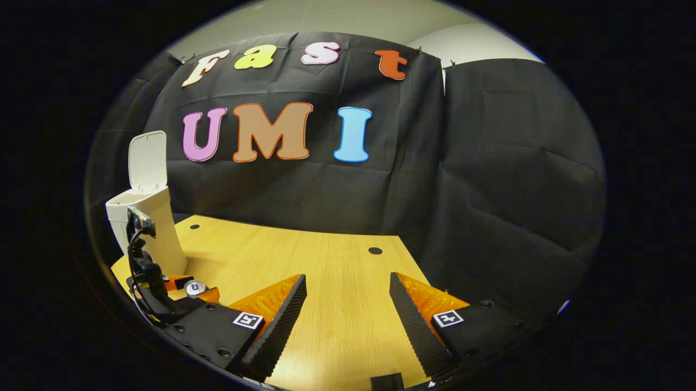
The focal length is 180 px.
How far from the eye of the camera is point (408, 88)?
2.105 feet

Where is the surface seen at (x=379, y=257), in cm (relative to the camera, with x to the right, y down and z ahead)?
(13.0, 18.4, 62.4)

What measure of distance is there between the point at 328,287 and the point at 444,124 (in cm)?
97.5

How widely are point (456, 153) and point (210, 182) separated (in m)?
1.192

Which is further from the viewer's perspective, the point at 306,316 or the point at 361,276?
the point at 361,276

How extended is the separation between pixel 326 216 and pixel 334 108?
0.553 metres

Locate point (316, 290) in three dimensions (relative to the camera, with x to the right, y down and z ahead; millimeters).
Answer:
(-72, 236, 434)

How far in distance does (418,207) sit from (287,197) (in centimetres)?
63.4

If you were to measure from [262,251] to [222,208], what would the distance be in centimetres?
39.2

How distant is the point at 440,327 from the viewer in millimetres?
62

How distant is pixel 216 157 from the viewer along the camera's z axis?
650mm

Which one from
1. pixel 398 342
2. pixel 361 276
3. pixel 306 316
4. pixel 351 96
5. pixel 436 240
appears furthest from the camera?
pixel 436 240

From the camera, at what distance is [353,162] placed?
74.4cm

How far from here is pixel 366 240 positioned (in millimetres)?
747

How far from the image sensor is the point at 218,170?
675 millimetres

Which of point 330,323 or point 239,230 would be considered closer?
point 330,323

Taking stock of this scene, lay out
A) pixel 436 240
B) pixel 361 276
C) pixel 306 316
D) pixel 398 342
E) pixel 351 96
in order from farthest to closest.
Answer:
pixel 436 240 → pixel 351 96 → pixel 361 276 → pixel 306 316 → pixel 398 342

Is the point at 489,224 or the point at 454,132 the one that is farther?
the point at 454,132

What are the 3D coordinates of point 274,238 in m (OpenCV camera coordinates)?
(-0.278, 0.120, 0.679)

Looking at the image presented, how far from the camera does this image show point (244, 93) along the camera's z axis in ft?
1.843

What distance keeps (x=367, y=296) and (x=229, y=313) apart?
421 mm

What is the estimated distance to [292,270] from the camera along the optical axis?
1.652 ft

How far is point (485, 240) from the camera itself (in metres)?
0.560
